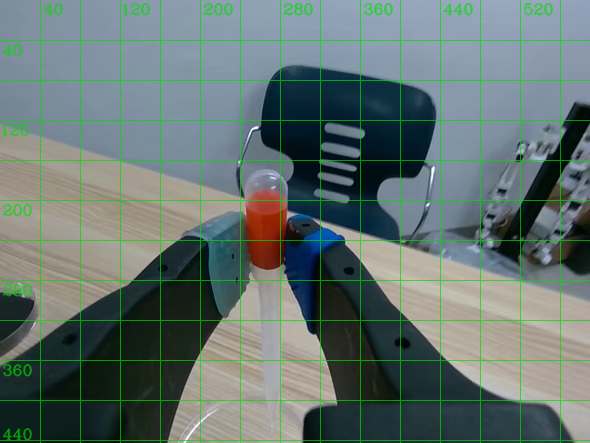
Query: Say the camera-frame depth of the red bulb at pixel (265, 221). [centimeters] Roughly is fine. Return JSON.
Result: {"value_cm": 9}
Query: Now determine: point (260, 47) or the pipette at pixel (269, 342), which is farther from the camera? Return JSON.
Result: {"value": "point (260, 47)"}
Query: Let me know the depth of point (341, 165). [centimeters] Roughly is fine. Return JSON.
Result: {"value_cm": 104}
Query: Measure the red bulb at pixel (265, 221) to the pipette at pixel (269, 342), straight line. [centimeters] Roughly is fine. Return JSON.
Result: {"value_cm": 6}
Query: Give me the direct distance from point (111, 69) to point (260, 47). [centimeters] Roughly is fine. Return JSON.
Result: {"value_cm": 39}
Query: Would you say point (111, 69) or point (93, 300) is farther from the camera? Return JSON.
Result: {"value": "point (111, 69)"}
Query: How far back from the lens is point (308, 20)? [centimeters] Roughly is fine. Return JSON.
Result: {"value_cm": 96}
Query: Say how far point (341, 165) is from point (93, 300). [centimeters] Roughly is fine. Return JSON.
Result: {"value_cm": 81}
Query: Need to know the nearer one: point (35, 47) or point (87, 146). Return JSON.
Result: {"value": "point (35, 47)"}
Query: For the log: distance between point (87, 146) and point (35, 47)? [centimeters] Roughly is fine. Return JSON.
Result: {"value_cm": 26}
